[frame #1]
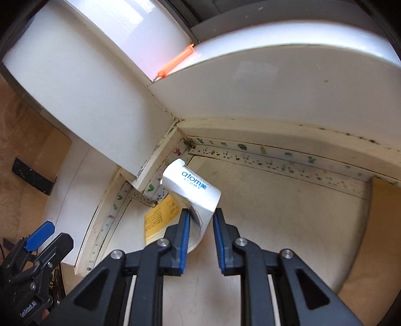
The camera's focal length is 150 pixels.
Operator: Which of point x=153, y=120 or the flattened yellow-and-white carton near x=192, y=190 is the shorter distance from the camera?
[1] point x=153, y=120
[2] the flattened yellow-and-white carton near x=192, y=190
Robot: 2
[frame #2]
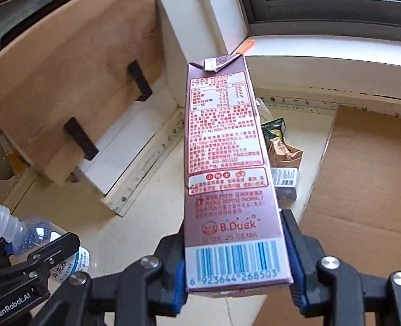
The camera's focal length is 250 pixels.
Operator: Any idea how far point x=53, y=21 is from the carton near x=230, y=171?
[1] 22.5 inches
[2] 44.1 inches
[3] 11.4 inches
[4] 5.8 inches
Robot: 3
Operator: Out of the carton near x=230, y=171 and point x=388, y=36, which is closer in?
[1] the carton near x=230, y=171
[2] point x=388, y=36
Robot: 1
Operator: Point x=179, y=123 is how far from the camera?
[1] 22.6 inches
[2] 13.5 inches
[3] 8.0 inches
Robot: 1
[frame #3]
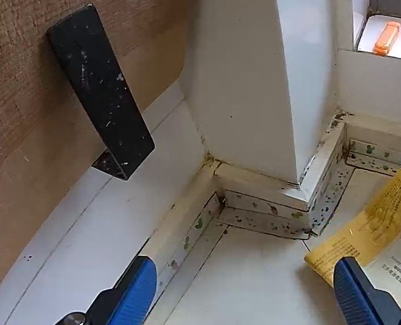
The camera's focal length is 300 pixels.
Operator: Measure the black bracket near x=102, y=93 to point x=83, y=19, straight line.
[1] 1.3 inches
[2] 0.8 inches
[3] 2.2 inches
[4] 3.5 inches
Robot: 1
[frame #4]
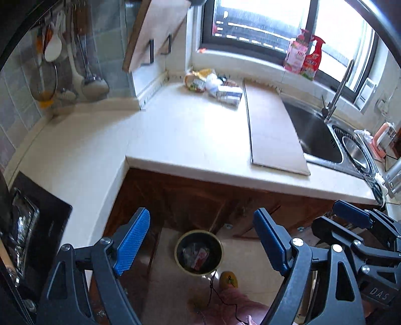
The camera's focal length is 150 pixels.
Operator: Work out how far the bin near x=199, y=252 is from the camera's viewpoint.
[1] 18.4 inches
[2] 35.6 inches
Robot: 2
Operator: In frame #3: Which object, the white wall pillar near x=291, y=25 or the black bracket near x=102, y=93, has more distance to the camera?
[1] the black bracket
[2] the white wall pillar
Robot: 2
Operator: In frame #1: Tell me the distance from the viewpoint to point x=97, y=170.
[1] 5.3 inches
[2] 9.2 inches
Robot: 2
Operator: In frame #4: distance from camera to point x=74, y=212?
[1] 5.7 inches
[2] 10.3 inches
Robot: 2
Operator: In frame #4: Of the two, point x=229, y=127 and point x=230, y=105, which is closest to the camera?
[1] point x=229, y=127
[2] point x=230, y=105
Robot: 1
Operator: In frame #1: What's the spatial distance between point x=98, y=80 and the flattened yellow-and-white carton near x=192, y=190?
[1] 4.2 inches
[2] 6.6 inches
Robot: 2
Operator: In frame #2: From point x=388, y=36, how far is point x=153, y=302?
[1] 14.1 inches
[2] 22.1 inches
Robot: 2
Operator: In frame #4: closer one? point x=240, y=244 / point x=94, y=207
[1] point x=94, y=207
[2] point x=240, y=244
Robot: 1
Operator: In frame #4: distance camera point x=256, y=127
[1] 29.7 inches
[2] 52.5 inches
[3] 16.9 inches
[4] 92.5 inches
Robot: 3
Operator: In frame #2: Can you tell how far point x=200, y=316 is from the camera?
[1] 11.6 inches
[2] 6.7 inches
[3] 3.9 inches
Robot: 1
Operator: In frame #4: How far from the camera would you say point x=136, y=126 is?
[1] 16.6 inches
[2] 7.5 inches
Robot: 1
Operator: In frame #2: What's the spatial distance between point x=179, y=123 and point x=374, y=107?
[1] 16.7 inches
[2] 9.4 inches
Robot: 1
